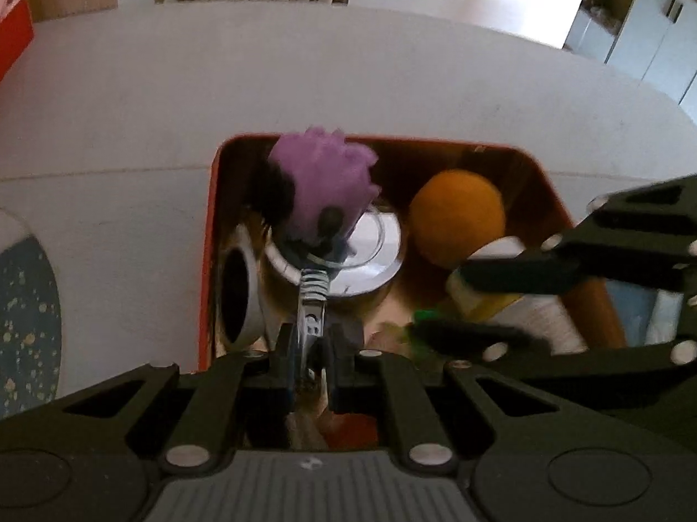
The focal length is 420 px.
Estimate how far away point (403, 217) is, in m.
0.250
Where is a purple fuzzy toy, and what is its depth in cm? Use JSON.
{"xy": [328, 169], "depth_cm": 16.9}
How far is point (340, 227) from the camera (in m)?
0.174
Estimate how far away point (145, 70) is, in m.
0.344
